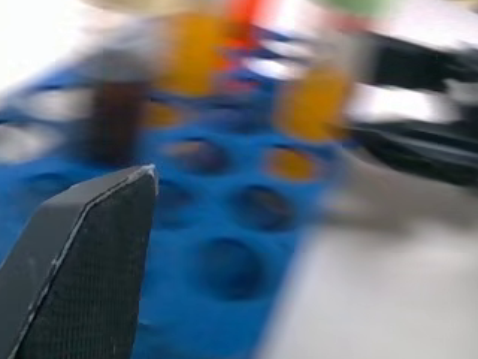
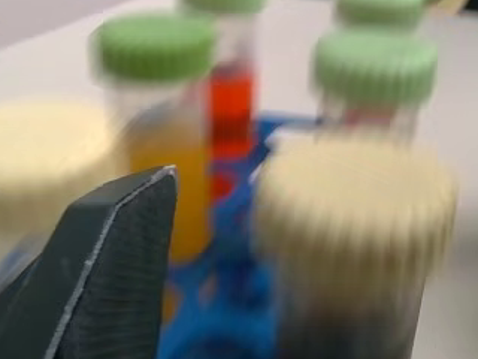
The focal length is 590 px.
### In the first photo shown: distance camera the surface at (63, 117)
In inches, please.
About 9.0 inches

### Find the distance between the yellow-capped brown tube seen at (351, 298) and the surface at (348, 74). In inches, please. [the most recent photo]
About 3.0 inches

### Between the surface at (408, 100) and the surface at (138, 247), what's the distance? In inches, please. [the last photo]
About 4.4 inches

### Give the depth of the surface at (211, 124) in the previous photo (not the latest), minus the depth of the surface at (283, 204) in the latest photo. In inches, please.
6.4 inches

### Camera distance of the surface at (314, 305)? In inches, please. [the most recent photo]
About 4.6 inches

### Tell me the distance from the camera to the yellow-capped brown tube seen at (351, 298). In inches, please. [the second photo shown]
About 4.3 inches

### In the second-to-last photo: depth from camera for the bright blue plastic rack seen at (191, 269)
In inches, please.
About 7.8 inches

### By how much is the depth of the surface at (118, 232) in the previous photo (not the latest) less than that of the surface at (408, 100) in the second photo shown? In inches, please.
3.3 inches

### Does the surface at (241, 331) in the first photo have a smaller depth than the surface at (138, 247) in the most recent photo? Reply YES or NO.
NO

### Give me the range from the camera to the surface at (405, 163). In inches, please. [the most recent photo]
About 4.7 inches

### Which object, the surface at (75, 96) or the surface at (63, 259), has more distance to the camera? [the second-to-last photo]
The surface at (75, 96)

